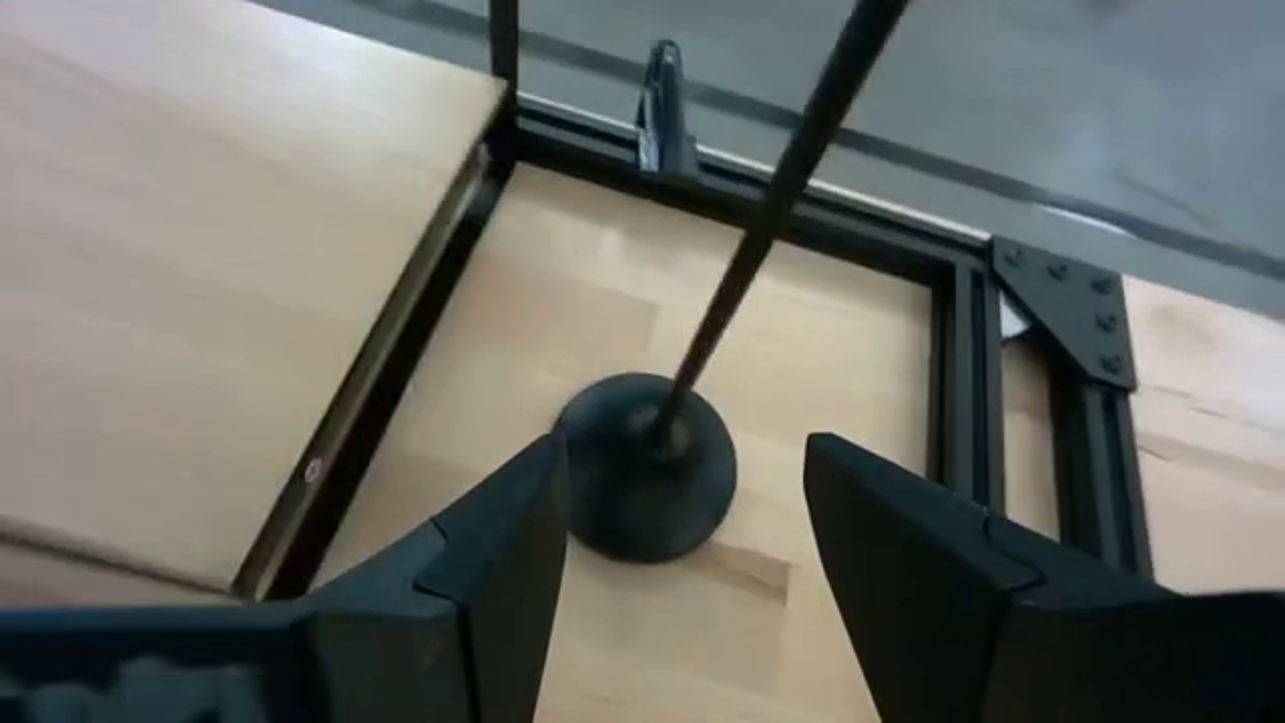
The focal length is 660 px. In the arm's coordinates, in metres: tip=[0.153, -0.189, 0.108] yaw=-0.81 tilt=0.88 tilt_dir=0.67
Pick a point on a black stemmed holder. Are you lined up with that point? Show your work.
Black stemmed holder: pixel (647, 466)
Spot straight below the gripper: (633, 601)
Offset right in the picture ≈ 0.003 m
Offset up in the picture ≈ 0.043 m
Picture right, in the arm's axes = (cos(yaw), sin(yaw)) = (cos(-0.81), sin(-0.81)) = (0.689, -0.724)
Picture up, in the arm's axes = (-sin(yaw), cos(yaw)) = (0.724, 0.689)
Move = offset right · picture right + offset up · picture up = 0.003 · (0.689, -0.724) + 0.043 · (0.724, 0.689) = (0.033, 0.027) m
Goal = tip + move = (0.153, -0.189) + (0.033, 0.027) = (0.186, -0.162) m
Length of the move = √(0.033² + 0.027²) = 0.043 m
Lined up (within 0.02 m)? 0.043 ≥ 0.02, so no
